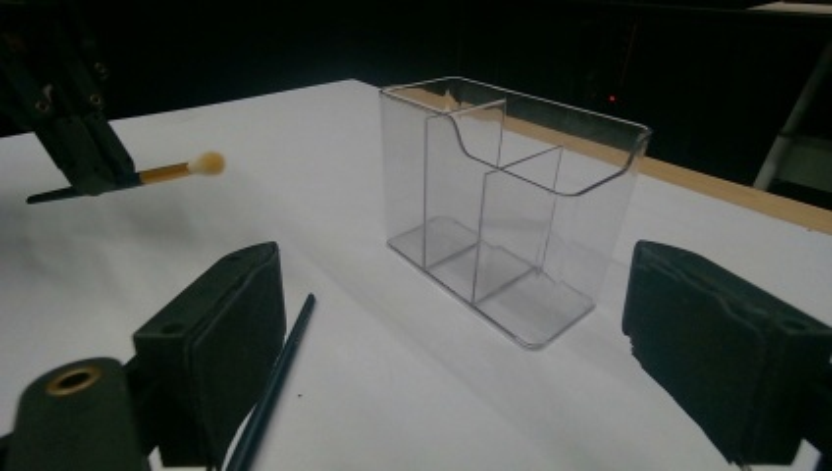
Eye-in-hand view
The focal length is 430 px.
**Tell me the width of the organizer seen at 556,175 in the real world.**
13 cm.

